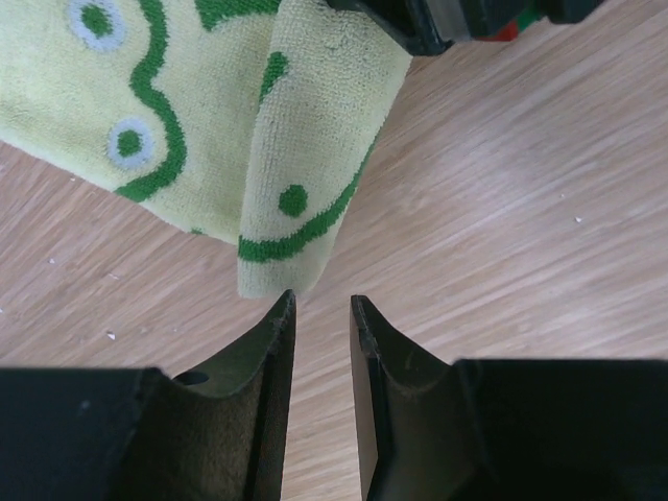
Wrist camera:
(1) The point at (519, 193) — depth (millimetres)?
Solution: 162
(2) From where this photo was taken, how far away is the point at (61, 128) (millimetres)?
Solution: 164
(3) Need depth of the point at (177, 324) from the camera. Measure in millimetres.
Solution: 229
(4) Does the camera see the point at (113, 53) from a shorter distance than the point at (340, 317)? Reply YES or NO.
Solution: YES.
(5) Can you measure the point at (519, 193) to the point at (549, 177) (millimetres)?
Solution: 12
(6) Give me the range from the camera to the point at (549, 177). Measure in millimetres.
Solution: 157
